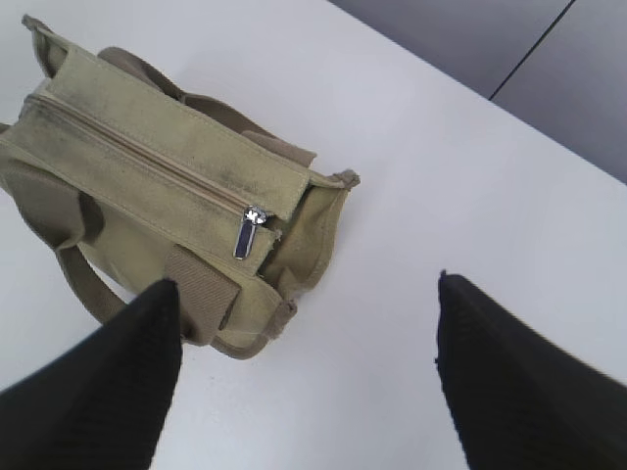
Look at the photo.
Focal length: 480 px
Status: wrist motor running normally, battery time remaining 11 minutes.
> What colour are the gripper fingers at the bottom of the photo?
The gripper fingers are black.
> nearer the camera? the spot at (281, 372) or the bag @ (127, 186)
The bag @ (127, 186), I think.
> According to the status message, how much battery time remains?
11 minutes
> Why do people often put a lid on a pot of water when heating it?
A lid traps heat, so the water boils sooner.
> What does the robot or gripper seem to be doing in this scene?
It seems to be reaching towards an item on the table, perhaps to pick it up or open it.
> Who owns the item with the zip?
Can't tell from the photo.
